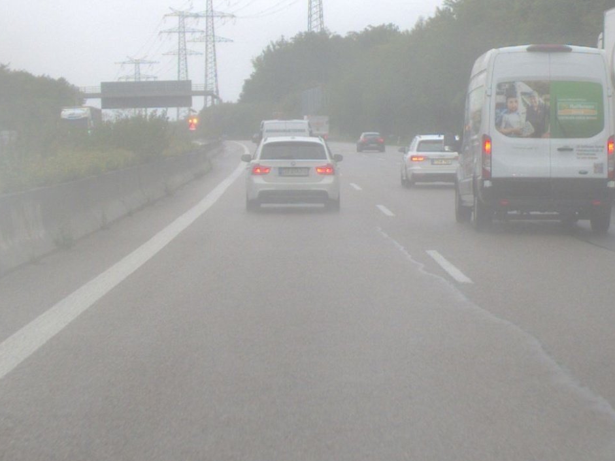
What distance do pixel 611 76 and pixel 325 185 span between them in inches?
372

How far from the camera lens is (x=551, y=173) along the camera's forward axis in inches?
1226

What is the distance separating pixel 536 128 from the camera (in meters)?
31.3

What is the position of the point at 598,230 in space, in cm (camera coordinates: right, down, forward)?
(411, 1, 3161)

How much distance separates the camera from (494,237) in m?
31.4

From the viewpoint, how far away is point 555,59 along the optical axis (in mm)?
31277

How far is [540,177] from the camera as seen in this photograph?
103 ft

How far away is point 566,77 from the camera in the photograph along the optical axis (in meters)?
31.2

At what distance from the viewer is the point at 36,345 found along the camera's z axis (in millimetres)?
16004

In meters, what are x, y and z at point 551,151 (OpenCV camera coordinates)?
(3.41, -1.10, 31.22)

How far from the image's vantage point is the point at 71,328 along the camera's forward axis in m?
17.3

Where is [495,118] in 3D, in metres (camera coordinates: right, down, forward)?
(2.68, -1.59, 31.76)

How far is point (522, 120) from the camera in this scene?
3129 centimetres
